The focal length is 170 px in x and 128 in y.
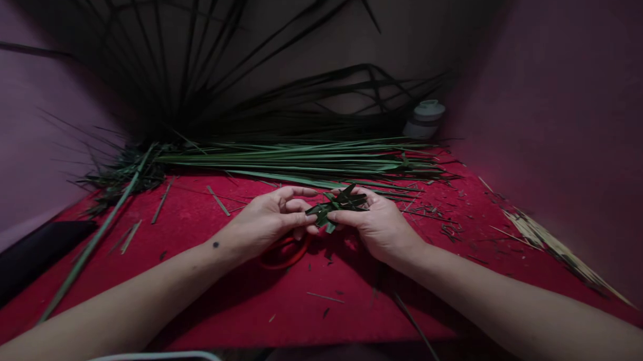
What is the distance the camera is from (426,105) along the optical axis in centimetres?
39.2

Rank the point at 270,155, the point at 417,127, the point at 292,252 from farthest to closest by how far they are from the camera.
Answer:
the point at 417,127 → the point at 270,155 → the point at 292,252

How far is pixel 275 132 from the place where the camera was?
453mm

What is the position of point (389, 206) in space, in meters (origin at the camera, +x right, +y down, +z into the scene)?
(0.079, 0.041, 0.191)

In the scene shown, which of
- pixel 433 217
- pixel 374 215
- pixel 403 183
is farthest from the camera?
pixel 403 183

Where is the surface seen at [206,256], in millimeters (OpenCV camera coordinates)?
(-103, 91, 154)

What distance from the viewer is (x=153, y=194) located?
0.338m

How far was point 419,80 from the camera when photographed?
410mm

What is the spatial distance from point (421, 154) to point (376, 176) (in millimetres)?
159

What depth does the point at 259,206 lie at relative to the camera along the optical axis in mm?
183

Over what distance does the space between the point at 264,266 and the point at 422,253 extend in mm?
187

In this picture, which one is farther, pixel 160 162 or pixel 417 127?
pixel 417 127

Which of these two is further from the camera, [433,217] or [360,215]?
[433,217]

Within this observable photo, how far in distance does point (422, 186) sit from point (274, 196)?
281 mm

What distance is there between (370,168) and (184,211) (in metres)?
0.356

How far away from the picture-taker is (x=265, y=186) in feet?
1.117

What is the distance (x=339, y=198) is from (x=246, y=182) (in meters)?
0.224

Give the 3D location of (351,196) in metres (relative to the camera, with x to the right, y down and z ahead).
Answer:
(0.038, 0.028, 0.211)

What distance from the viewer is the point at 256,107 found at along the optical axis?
424 mm

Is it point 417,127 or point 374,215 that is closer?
point 374,215

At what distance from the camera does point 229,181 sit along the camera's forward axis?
0.355m

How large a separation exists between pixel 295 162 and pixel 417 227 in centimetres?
27.5

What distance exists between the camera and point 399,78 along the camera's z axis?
40.6 centimetres
